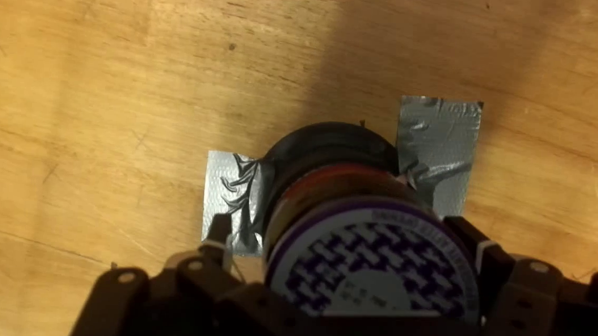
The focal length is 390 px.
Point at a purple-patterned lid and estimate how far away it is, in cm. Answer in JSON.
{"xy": [367, 258], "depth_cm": 12.1}
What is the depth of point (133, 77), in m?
0.245
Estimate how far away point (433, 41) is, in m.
0.230
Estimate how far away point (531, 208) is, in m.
0.247
